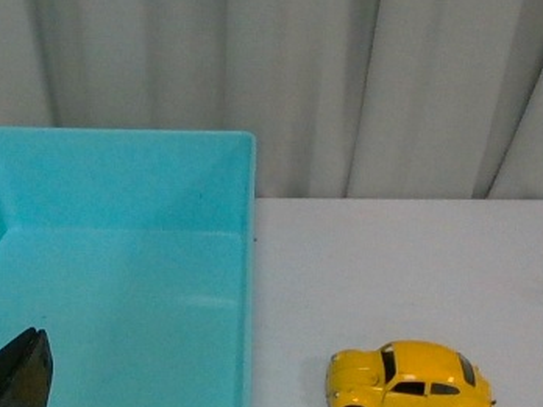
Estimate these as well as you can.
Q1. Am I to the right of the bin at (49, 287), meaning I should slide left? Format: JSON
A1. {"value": true}

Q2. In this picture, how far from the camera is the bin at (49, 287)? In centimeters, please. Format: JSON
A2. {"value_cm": 51}

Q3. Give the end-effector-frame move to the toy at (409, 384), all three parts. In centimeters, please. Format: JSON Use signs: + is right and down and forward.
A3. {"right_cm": 10, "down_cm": 22, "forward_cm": 20}

